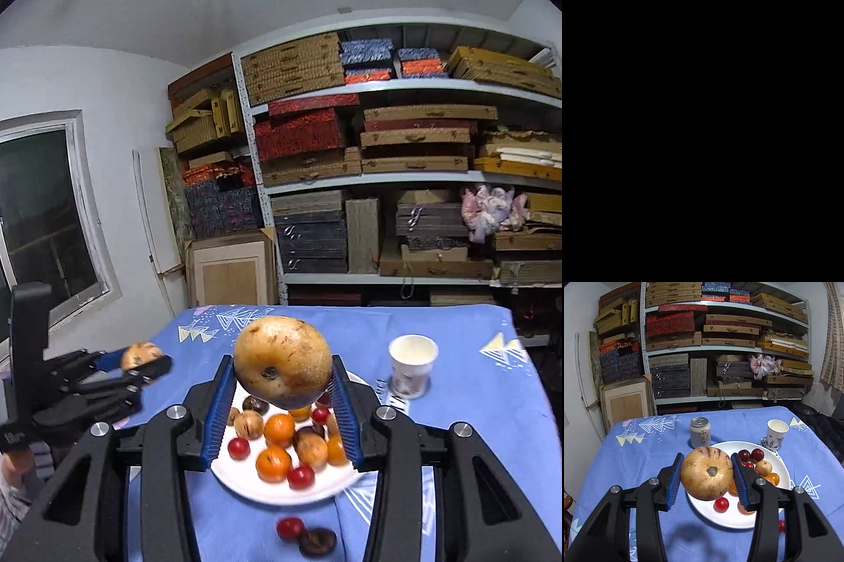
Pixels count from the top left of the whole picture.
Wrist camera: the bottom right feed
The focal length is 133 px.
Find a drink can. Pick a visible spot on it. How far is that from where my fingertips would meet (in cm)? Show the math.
Where the fingertips would meet: pixel (706, 458), depth ≈ 13.1 cm
Drink can: pixel (700, 431), depth ≈ 38.0 cm
Ahead = object depth - fingertip depth = 38.0 - 13.1 = 24.9 cm
Right of the fingertips ≈ -1.7 cm
Down from the fingertips ≈ -1.2 cm
Straight-line distance = √(ahead² + right² + down²) = √(24.9² + (-1.7)² + (-1.2)²) = 25.0 cm
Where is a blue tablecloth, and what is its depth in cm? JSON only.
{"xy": [633, 458], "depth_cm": 37.4}
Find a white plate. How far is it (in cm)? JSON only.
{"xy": [782, 466], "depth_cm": 30.1}
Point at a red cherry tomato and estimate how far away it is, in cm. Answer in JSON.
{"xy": [721, 505], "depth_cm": 23.1}
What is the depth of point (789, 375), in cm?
117.5
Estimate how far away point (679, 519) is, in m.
0.227
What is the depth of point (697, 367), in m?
1.227
